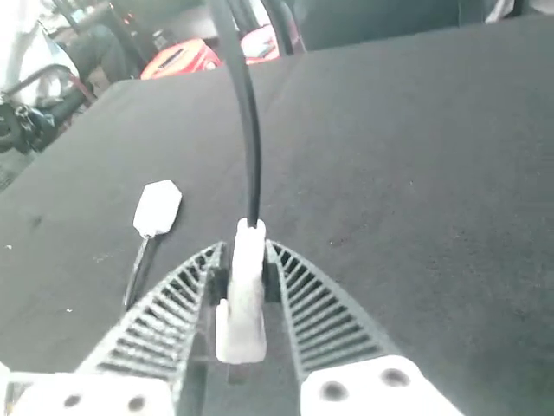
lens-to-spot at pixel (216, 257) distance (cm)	12.0
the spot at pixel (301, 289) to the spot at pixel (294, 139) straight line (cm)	29.7
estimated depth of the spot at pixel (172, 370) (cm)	8.0
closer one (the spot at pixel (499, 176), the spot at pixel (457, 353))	spot at pixel (457, 353)
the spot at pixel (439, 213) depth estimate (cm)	25.6
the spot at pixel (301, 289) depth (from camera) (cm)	10.7
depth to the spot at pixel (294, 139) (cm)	39.1
